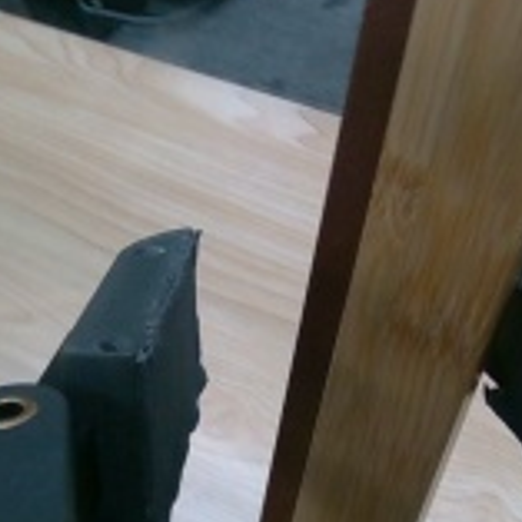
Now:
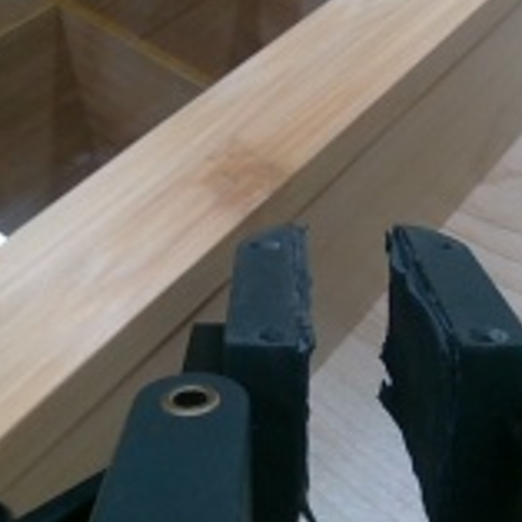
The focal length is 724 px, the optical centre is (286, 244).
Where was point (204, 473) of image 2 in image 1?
on the gripper
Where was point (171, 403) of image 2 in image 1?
on the gripper
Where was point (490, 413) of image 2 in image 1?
on the gripper
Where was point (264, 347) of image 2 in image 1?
on the gripper
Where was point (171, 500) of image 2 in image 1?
on the gripper
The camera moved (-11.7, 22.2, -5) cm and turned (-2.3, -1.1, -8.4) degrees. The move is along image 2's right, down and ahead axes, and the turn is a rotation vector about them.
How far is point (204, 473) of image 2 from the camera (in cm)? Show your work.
Same point in image 1: it moves with the camera, so can't triangulate
Depth by eye ≈ 6.0 cm
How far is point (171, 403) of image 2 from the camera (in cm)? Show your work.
Same point in image 1: it moves with the camera, so can't triangulate
Depth by eye ≈ 7.0 cm
